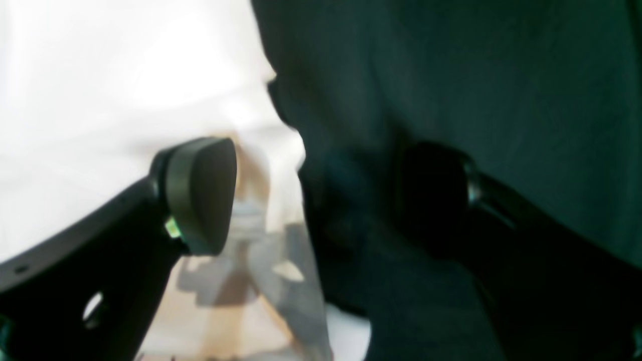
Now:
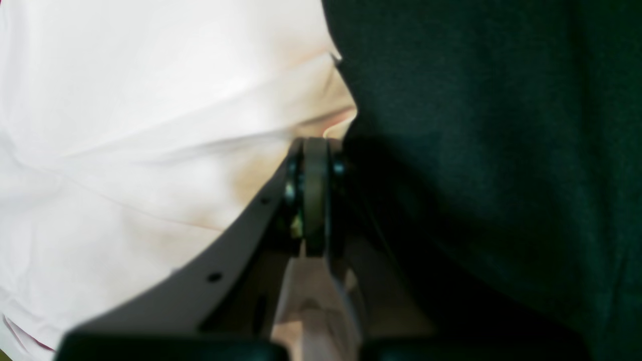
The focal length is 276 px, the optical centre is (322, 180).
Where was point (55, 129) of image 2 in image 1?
[24, 118]
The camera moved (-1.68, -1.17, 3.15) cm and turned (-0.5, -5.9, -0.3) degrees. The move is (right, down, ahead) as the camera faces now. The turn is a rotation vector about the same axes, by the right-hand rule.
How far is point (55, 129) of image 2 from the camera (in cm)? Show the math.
Same point in image 1: (24, 118)
Lens distortion: too large to triangulate
Depth ≈ 14.2 cm
